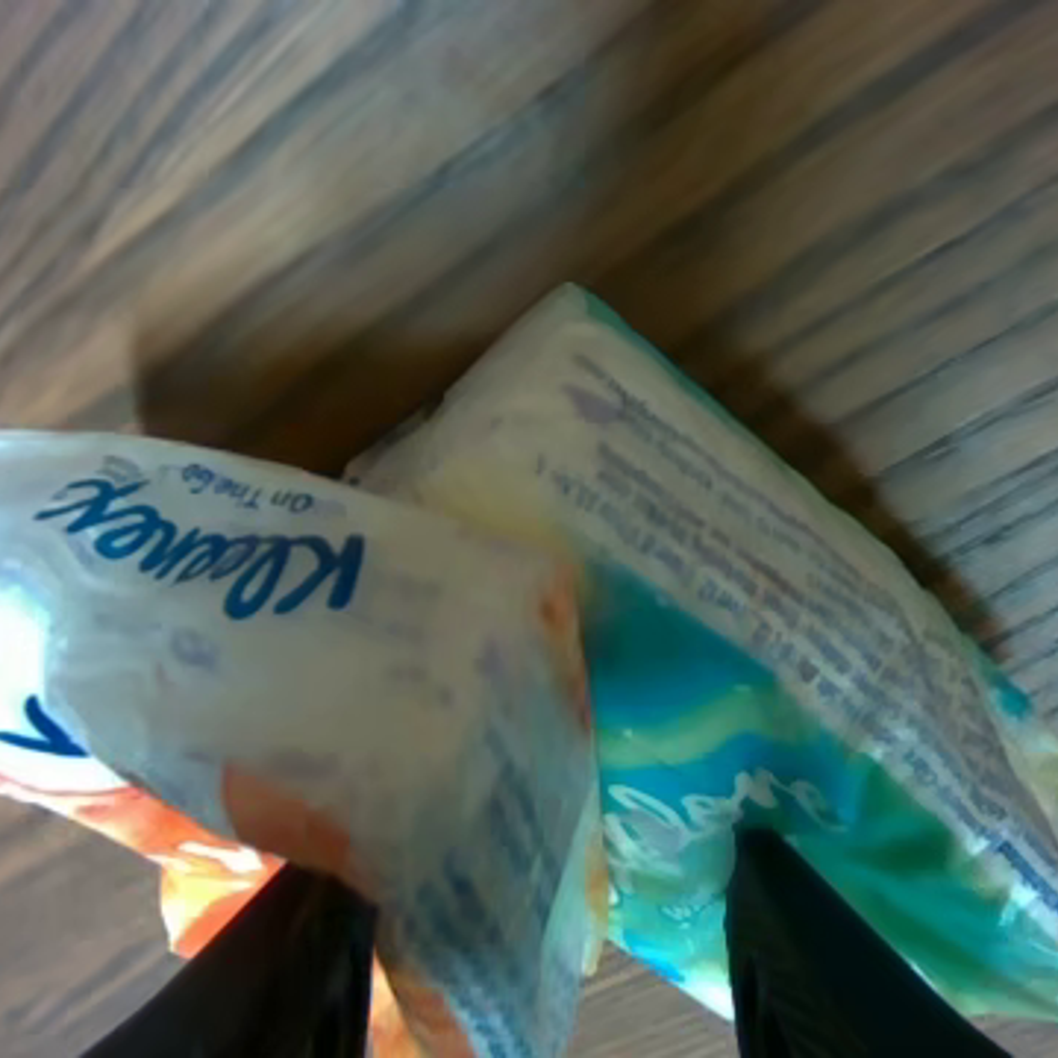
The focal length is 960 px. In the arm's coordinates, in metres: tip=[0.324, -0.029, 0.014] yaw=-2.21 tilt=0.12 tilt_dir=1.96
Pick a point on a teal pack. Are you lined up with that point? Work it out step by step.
Teal pack: pixel (821, 768)
Spot straight below the gripper: (574, 875)
Gap right in the picture ~ 0.022 m
Gap up in the picture ~ 0.017 m
Picture right, in the arm's axes = (cos(yaw), sin(yaw)) = (cos(-2.21), sin(-2.21)) = (-0.597, -0.803)
Picture up, in the arm's axes = (-sin(yaw), cos(yaw)) = (0.803, -0.597)
Move = gap right * picture right + gap up * picture up = 0.022 * (-0.597, -0.803) + 0.017 * (0.803, -0.597) = (0.001, -0.028) m
New position = tip + move = (0.324, -0.029) + (0.001, -0.028) = (0.325, -0.057) m
Length of the move = sqrt(0.001**2 + (-0.028)**2) = 0.028 m
Lined up (within 0.02 m)? 0.028 >= 0.02, so no
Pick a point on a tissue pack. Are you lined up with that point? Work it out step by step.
Tissue pack: pixel (207, 677)
Spot straight below the gripper: (574, 875)
Gap right in the picture ~ -0.028 m
Gap up in the picture ~ 0.030 m
Picture right, in the arm's axes = (cos(yaw), sin(yaw)) = (cos(-2.21), sin(-2.21)) = (-0.597, -0.803)
Picture up, in the arm's axes = (-sin(yaw), cos(yaw)) = (0.803, -0.597)
Move = gap right * picture right + gap up * picture up = -0.028 * (-0.597, -0.803) + 0.030 * (0.803, -0.597) = (0.041, 0.005) m
New position = tip + move = (0.324, -0.029) + (0.041, 0.005) = (0.365, -0.024) m
Length of the move = sqrt(0.041**2 + 0.005**2) = 0.041 m
Lined up (within 0.02 m)? 0.041 >= 0.02, so no
